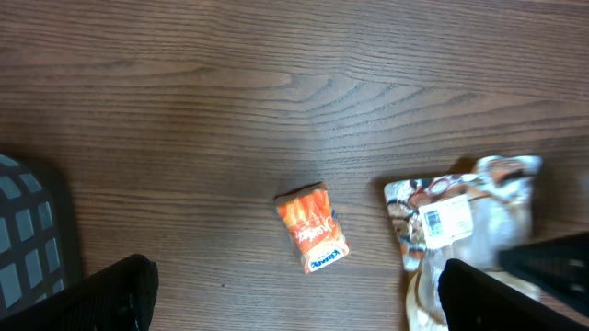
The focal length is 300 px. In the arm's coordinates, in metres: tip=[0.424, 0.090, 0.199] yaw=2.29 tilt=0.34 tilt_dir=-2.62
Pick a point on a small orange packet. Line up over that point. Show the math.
Small orange packet: at (304, 207)
Going straight down, the gripper lands at: (280, 175)
Error right in the picture ~ 0.022 m
Error up in the picture ~ -0.026 m
Picture right, in the arm's axes = (cos(yaw), sin(yaw)) = (cos(2.29), sin(2.29)) = (-0.659, 0.752)
Picture up, in the arm's axes = (-sin(yaw), cos(yaw)) = (-0.752, -0.659)
Move = error right * picture right + error up * picture up = 0.022 * (-0.659, 0.752) + (-0.026) * (-0.752, -0.659) = (0.005, 0.034) m
Goal = tip + move = (0.424, 0.090) + (0.005, 0.034) = (0.429, 0.124) m
Length of the move = sqrt(0.005**2 + 0.034**2) = 0.034 m
Already lined up (within 0.02 m)? 0.034 >= 0.02, so no
